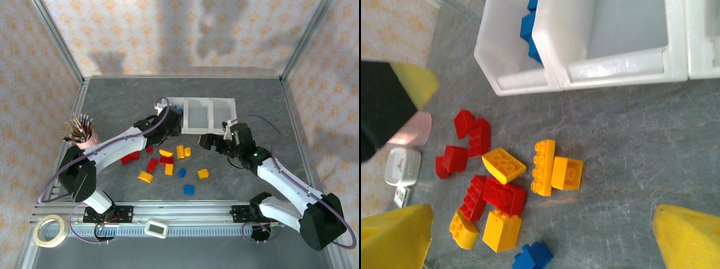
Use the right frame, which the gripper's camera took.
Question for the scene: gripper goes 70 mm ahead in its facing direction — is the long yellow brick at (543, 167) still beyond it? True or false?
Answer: true
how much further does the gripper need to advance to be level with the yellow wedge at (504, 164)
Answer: 175 mm
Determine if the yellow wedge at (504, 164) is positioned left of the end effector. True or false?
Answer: true
